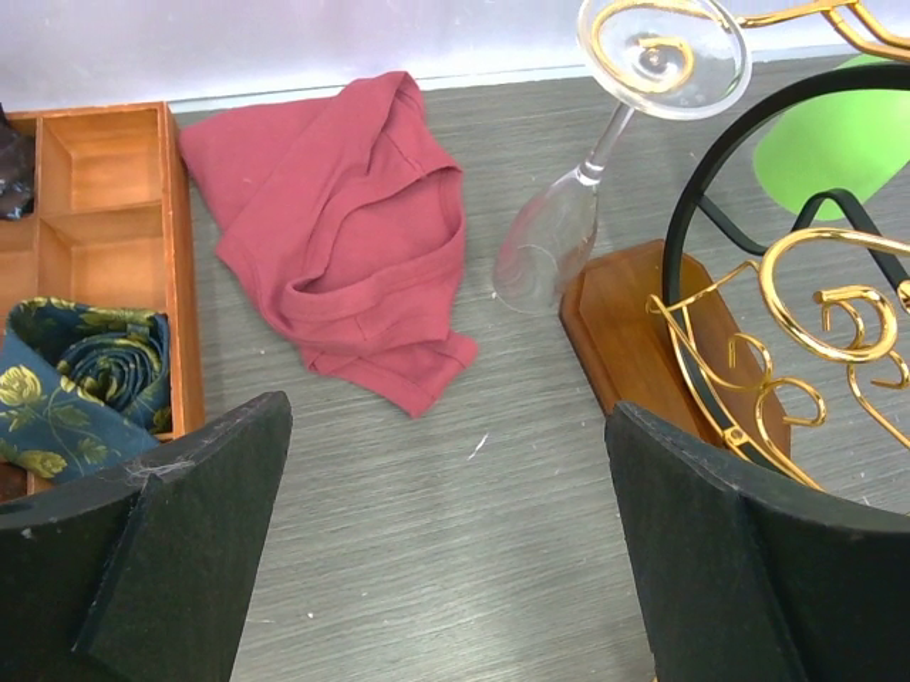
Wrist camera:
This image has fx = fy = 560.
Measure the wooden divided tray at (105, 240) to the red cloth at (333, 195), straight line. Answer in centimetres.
17.5
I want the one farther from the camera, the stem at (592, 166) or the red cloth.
red cloth
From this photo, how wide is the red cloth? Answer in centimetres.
18.1
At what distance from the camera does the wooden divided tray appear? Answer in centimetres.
41.9
